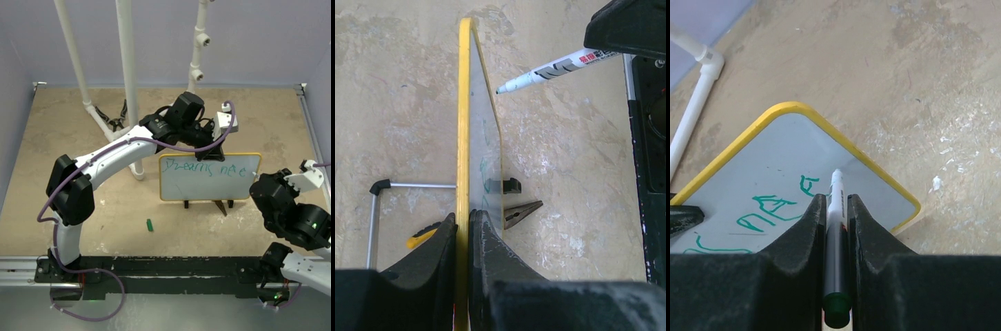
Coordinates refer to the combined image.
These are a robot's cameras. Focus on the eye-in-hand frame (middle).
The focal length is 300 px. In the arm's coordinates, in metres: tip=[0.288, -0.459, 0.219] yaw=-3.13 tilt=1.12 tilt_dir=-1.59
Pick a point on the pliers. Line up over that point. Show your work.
Pliers: at (522, 213)
Spot straight below the gripper: (463, 236)
Offset right in the picture ≈ 0.068 m
Offset up in the picture ≈ 0.026 m
Picture right, in the arm's axes = (cos(yaw), sin(yaw)) = (cos(-3.13), sin(-3.13)) = (-1.000, -0.012)
Picture up, in the arm's axes = (-sin(yaw), cos(yaw)) = (0.012, -1.000)
Move = offset right * picture right + offset up * picture up = 0.068 * (-1.000, -0.012) + 0.026 * (0.012, -1.000) = (-0.068, -0.027) m
Goal = tip + move = (0.288, -0.459) + (-0.068, -0.027) = (0.220, -0.486) m
Length of the move = sqrt((-0.068)^2 + (-0.027)^2) = 0.073 m
Lined up already (within 0.02 m)? 0.073 >= 0.02, so no
